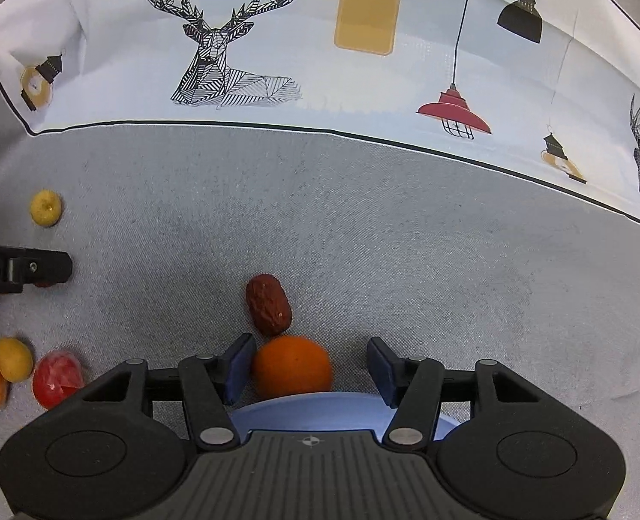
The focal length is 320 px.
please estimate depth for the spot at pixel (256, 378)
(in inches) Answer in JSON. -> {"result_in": 5.6}
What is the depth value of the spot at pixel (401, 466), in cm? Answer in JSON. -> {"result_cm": 4.8}
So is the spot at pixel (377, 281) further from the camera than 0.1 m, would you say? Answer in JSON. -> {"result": true}
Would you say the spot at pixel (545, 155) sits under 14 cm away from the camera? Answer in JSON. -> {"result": false}
